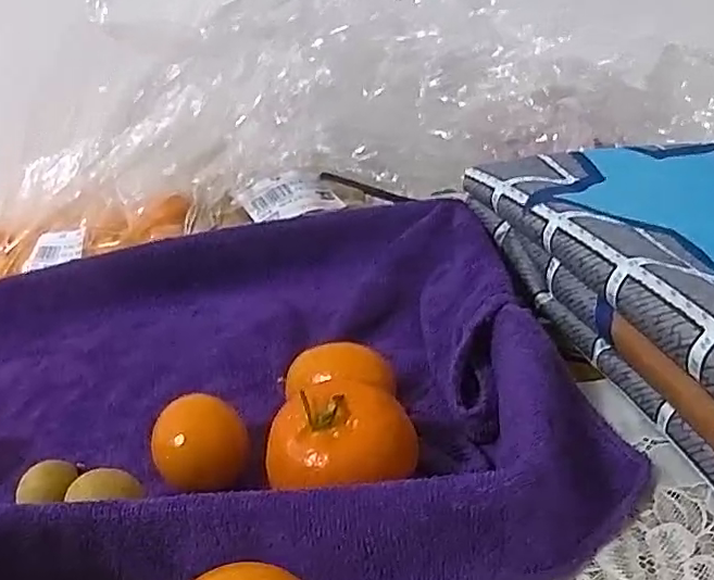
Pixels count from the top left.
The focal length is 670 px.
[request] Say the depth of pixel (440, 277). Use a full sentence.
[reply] In this image, the depth of pixel (440, 277) is roughly 29.4 cm.
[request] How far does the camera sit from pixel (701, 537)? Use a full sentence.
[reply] Pixel (701, 537) has a depth from the camera of 16.6 cm.
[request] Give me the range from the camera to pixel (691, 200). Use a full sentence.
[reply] The distance from the camera to pixel (691, 200) is 29.3 cm.
